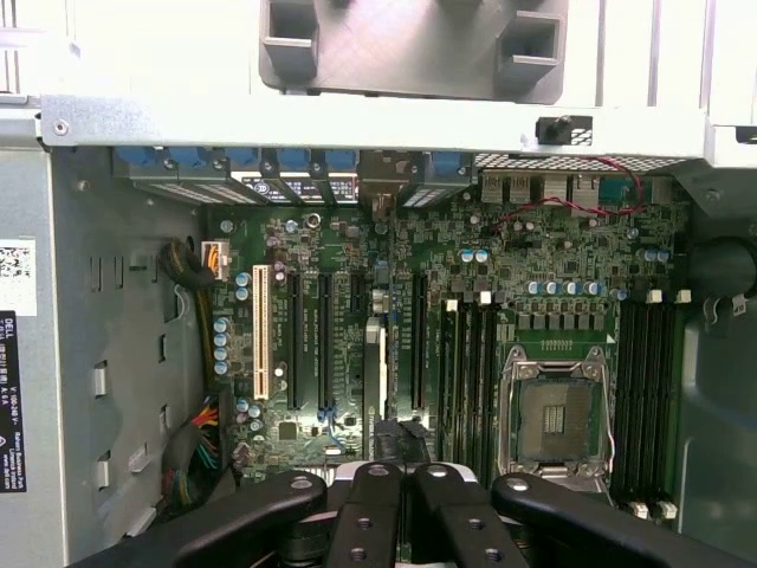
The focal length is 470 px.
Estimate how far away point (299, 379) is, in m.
0.31
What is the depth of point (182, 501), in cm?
24.2
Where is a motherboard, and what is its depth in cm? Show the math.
Pixel: (461, 318)
Edges: (214, 327), (622, 327)
Size in the image = 622 - 214 = 408 px
True size ≈ 27.3 cm
Depth = focal length * true size / size in the image = 470 * 27.3 / 408 = 31.4 cm
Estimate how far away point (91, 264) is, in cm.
18.0
